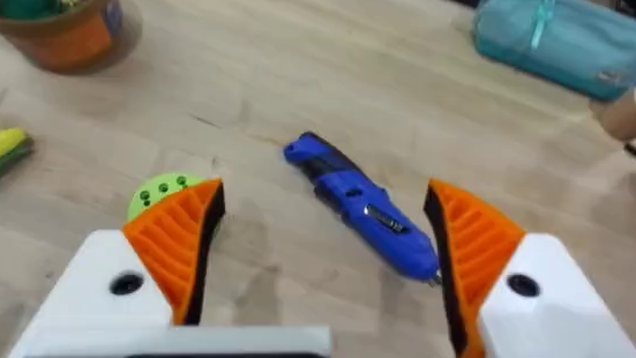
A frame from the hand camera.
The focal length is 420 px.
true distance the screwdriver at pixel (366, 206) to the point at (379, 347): 14.2 cm
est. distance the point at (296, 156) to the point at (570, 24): 37.5 cm
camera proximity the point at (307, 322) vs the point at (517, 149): the point at (307, 322)
